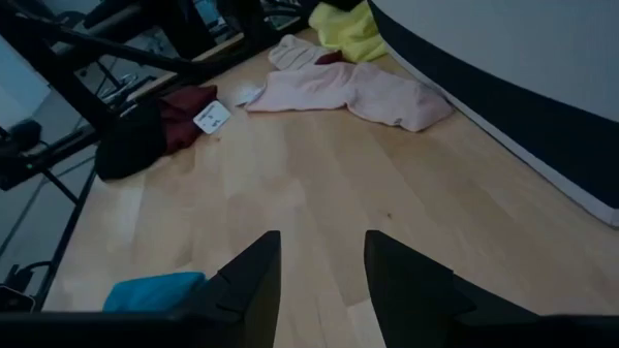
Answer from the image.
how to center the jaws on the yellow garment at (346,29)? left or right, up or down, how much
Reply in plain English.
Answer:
Needs 0.065 meters right and 0.099 meters up to point at the yellow garment.
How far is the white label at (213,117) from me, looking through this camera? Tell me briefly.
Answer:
Close to 0.508 meters.
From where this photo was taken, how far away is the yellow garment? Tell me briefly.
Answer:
0.462 meters, roughly.
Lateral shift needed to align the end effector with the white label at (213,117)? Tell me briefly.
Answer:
Something like 0.130 meters left.
